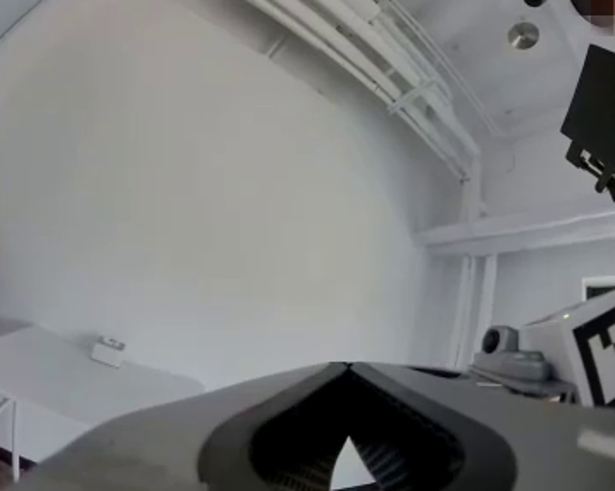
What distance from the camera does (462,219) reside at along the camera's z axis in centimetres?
183.3

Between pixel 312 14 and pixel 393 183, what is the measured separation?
50.58 inches

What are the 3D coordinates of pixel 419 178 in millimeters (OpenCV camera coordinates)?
(954, -574, 2047)

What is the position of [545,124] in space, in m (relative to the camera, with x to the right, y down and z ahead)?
(1.954, -0.988, 1.501)

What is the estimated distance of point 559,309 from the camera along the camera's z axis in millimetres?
1215

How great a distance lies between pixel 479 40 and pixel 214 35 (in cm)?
188.2

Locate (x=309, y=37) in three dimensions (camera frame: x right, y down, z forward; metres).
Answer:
(-0.021, -1.267, 1.313)

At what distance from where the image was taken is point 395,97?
1.54 meters

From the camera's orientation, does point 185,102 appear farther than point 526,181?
No

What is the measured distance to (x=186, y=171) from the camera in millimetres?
1205

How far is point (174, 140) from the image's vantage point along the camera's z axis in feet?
3.88

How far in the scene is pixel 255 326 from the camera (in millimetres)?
1307

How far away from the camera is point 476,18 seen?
1.17 m

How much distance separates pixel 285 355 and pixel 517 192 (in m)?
2.00

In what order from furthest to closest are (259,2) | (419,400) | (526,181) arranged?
(526,181), (259,2), (419,400)

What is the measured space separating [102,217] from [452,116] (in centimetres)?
213.6

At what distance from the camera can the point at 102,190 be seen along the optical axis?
1.02 m

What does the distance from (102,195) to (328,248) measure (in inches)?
47.07

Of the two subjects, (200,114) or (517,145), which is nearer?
(200,114)

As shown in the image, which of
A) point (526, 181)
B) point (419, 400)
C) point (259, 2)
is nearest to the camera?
point (419, 400)

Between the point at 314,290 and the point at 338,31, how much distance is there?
5.120 ft

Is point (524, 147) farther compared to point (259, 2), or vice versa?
point (524, 147)

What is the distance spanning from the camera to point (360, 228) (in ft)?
5.51
